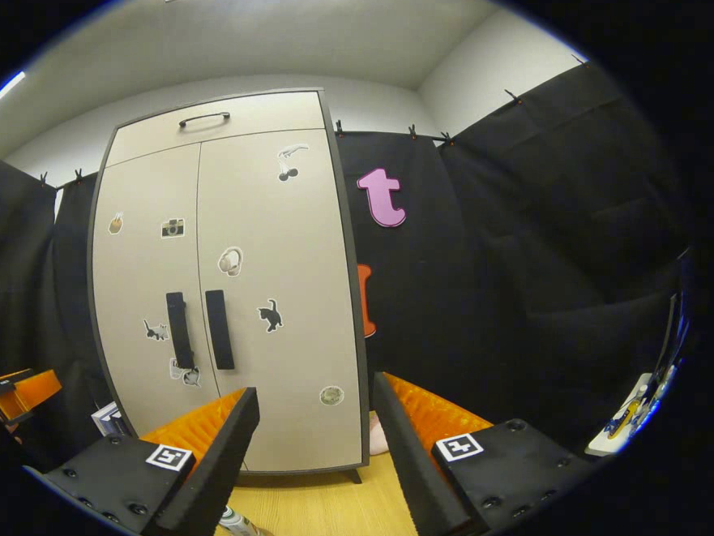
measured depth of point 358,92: 57.3in
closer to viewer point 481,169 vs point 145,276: Point 145,276
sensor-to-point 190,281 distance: 14.4in
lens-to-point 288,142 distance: 16.7in
